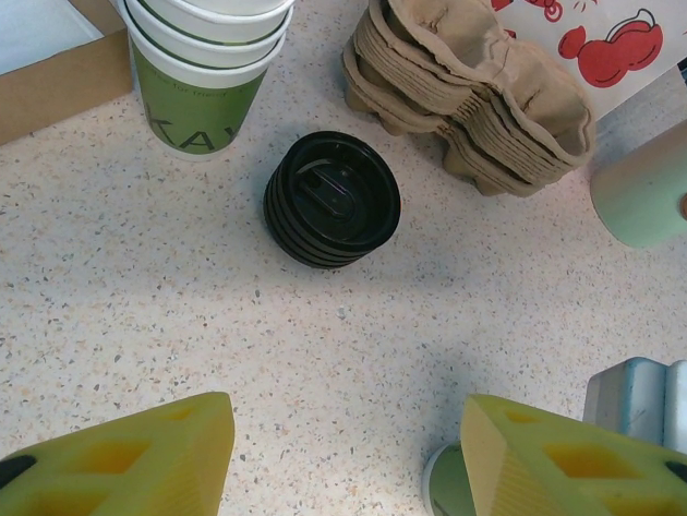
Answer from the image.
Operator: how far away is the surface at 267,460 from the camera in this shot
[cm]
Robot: approx. 26.3 cm
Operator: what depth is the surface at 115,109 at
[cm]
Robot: approx. 30.3 cm
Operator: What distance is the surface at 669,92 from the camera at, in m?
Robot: approx. 0.653 m
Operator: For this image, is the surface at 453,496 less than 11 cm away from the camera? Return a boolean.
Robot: false
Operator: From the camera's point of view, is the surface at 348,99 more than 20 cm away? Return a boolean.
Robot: true
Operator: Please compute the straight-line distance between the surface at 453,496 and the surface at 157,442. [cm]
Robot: approx. 24.7 cm
